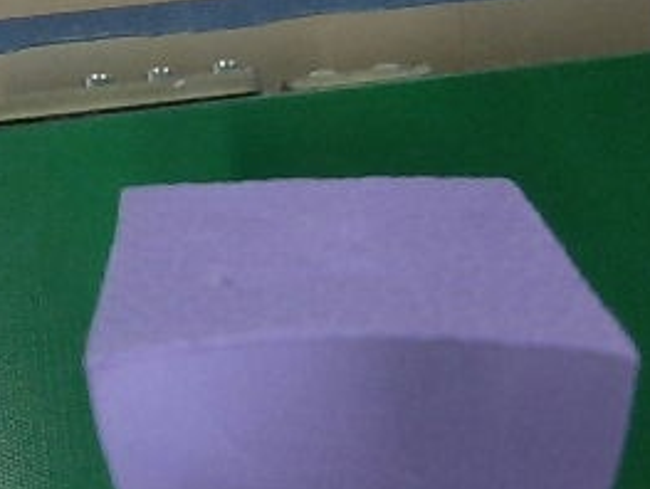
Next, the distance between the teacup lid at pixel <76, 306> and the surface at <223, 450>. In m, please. Not in this picture
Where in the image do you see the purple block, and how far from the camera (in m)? <362, 384>, 0.125 metres
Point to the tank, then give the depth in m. Not in the image
